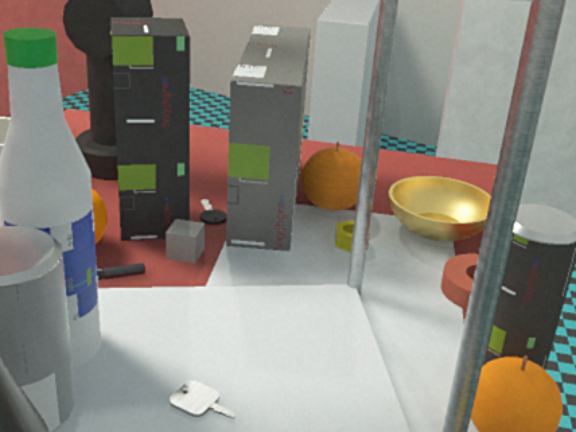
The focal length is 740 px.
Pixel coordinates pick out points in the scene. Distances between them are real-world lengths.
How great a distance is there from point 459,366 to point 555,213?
175mm

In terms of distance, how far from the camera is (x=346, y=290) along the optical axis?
0.635 meters

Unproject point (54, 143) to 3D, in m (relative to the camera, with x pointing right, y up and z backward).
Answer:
(-0.145, 0.045, -0.455)

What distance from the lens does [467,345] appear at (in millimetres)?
374

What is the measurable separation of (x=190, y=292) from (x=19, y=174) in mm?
205

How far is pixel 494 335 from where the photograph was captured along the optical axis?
0.522 m

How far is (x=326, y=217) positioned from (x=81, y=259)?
333mm

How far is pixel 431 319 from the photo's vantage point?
0.618 m

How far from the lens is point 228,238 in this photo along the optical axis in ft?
2.299

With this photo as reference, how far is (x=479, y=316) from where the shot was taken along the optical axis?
1.195 ft

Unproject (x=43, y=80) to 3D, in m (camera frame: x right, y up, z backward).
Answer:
(-0.146, 0.081, -0.440)

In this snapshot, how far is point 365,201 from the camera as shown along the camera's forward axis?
59.9 centimetres

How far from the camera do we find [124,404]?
49.4 centimetres

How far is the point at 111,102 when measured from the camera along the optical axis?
2.600ft

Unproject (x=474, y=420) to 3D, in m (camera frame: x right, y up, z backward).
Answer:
(0.122, -0.134, -0.484)
